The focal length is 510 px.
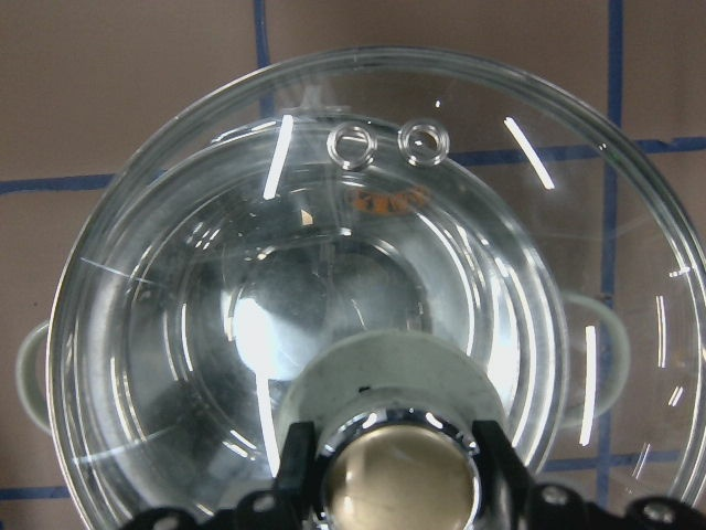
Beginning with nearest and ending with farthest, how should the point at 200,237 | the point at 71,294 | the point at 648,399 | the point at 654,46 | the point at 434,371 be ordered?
the point at 434,371 < the point at 71,294 < the point at 200,237 < the point at 654,46 < the point at 648,399

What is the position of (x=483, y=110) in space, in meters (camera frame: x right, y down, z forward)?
(0.089, -0.107, 0.356)

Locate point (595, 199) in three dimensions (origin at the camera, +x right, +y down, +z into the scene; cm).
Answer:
(17.1, -4.7, 36.5)

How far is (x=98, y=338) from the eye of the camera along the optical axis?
0.688 ft

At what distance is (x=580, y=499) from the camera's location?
0.110 metres

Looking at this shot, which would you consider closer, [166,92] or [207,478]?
[207,478]

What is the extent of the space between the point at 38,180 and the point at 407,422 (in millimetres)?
349

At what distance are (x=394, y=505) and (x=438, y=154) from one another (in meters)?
0.134

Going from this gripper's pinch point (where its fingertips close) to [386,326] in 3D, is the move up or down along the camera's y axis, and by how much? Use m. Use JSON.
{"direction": "up", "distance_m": 0.029}

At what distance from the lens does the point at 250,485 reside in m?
0.233

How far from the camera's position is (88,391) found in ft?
0.682

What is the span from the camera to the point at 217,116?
209mm

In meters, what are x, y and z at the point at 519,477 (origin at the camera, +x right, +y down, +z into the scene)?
(0.039, 0.050, 0.121)

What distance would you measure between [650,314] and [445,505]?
0.313m

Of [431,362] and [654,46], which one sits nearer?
[431,362]

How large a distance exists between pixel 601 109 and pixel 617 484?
28.5 centimetres

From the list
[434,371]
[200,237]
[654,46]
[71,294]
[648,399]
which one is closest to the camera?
[434,371]

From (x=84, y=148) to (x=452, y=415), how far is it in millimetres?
335

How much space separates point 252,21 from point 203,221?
0.641 ft

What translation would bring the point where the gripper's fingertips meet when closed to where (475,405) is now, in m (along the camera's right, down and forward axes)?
(0.026, -0.014, 0.001)

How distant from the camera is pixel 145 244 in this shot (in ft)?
0.702

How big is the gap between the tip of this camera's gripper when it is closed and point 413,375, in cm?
2.4

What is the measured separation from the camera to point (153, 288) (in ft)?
0.725

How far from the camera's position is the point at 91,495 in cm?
20.2

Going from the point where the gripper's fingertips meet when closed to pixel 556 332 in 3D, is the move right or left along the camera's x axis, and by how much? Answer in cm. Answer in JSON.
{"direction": "right", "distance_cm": 7.6}

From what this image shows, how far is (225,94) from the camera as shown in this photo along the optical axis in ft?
0.680
